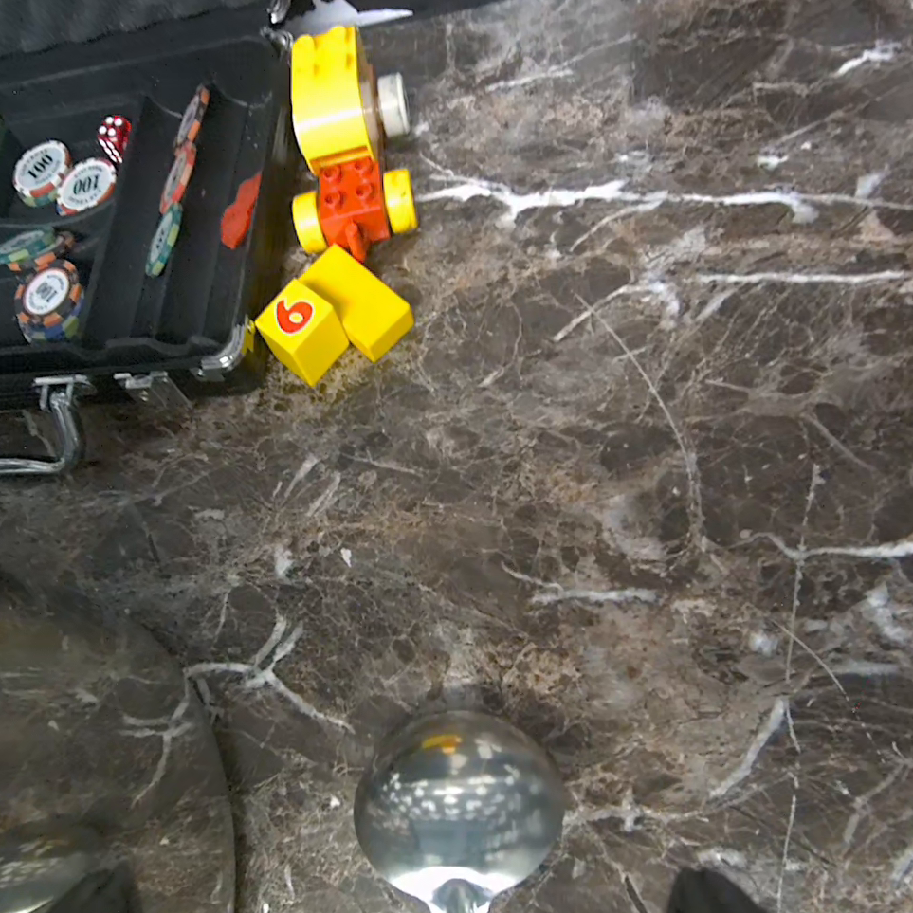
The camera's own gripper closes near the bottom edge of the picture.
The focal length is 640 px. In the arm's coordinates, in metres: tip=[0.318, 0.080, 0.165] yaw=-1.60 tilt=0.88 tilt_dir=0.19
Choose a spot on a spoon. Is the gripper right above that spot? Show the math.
Spoon: pixel (462, 802)
Spot straight below the gripper: (489, 850)
Offset right in the image ≈ -0.008 m
Offset up in the image ≈ 0.013 m
Image right, in the arm's axes = (cos(yaw), sin(yaw)) = (cos(-1.60), sin(-1.60)) = (-0.029, -1.000)
Image up, in the arm's axes = (-sin(yaw), cos(yaw)) = (1.000, -0.029)
Move = offset right × image right + offset up × image up = -0.008 × (-0.029, -1.000) + 0.013 × (1.000, -0.029) = (0.013, 0.008) m
Target = tip + move = (0.318, 0.080) + (0.013, 0.008) = (0.331, 0.088) m
Length of the move = √(0.013² + 0.008²) = 0.015 m
Lined up (within 0.02 m)? 0.015 < 0.02, so yes
